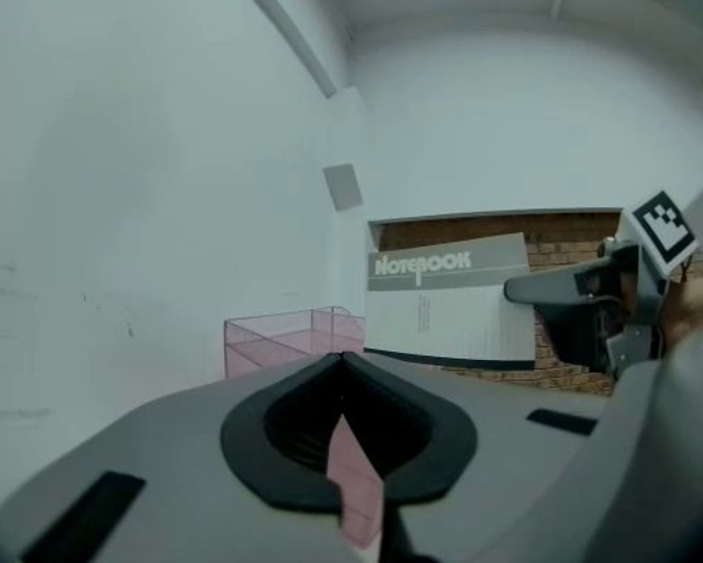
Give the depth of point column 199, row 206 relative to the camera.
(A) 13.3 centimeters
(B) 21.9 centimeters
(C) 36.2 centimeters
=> (C) 36.2 centimeters
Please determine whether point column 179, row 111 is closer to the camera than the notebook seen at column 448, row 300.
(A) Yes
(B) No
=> (B) No
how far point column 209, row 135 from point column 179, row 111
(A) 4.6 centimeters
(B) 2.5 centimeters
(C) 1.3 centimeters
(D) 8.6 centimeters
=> (D) 8.6 centimeters
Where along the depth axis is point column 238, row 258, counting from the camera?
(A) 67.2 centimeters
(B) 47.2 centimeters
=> (B) 47.2 centimeters
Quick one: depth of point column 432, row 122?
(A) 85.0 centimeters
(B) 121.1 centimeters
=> (A) 85.0 centimeters
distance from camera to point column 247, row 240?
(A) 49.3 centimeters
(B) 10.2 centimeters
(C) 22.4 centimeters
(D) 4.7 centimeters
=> (A) 49.3 centimeters
